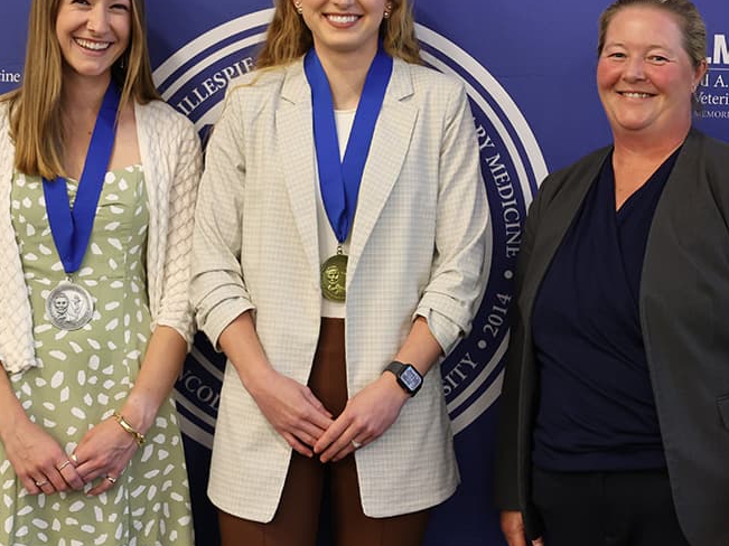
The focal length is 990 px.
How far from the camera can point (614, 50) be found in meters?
2.05

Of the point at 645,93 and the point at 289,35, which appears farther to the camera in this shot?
the point at 289,35

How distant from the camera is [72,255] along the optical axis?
2.22 m

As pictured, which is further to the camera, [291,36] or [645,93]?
[291,36]

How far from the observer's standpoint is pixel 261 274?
2.19m

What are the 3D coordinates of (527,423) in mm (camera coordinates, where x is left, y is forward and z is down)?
(-352, 2153, 324)

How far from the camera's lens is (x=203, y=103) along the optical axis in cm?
262

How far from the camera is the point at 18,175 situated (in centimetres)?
224

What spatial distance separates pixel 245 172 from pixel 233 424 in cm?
57

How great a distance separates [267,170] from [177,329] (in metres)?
0.43

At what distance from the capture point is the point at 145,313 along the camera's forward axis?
7.65 feet

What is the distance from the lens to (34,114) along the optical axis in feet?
7.30

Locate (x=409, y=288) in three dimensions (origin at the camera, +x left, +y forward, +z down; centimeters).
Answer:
(-10, 219, 3)

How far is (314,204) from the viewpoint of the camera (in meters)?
2.16

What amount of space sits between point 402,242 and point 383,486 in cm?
53

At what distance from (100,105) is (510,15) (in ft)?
3.55

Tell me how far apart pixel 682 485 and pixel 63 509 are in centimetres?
133

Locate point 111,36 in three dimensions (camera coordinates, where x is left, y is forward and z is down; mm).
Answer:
(592, 2296, -554)

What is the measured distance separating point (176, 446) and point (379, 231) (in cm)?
72

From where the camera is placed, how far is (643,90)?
6.65ft
